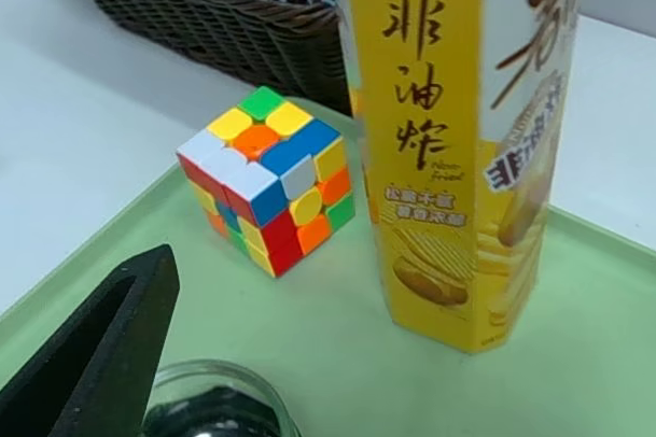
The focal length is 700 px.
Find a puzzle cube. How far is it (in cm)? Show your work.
Pixel: (262, 161)
Opposite edges: (223, 113), (323, 241)
Size in the image = √((323 - 223)² + (241 - 113)²) = 162 px
Real size ≈ 7.6 cm
Depth = focal length · real size / size in the image = 700 · 7.6 / 162 = 32.8 cm
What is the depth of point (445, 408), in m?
0.295
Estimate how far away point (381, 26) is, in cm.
18.4
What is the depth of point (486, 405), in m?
0.294
